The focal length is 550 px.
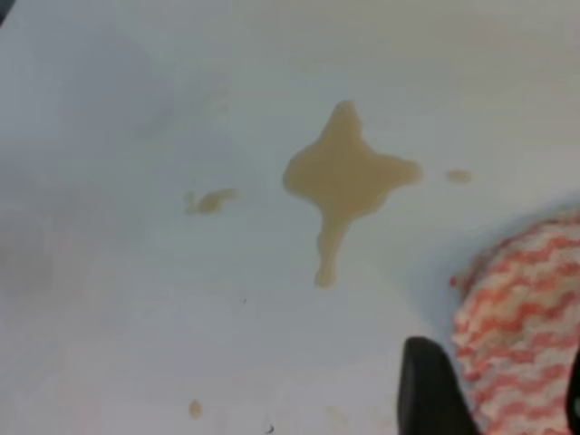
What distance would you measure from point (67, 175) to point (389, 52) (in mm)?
228

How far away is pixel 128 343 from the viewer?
1.148 feet

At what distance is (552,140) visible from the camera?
327 mm

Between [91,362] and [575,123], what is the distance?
1.076 ft

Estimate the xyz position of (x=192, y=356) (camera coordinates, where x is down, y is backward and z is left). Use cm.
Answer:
(7.6, -34.2, 5.4)

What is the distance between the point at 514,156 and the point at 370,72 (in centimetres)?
10.2

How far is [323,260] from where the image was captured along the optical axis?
0.339 metres

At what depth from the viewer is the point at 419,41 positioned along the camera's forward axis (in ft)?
1.151

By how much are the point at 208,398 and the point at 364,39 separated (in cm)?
24.7

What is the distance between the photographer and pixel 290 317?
339 mm

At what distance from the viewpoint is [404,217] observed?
34.0cm

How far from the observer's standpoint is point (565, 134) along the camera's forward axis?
0.325 m

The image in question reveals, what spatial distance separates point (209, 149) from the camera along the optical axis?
0.366m

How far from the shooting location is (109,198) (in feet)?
1.213

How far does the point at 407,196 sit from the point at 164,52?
19.1 centimetres

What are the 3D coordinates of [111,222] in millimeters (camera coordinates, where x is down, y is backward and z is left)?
(-7, -367, 111)

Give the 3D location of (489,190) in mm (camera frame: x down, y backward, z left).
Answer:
(-25, -330, -125)

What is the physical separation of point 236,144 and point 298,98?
0.051m
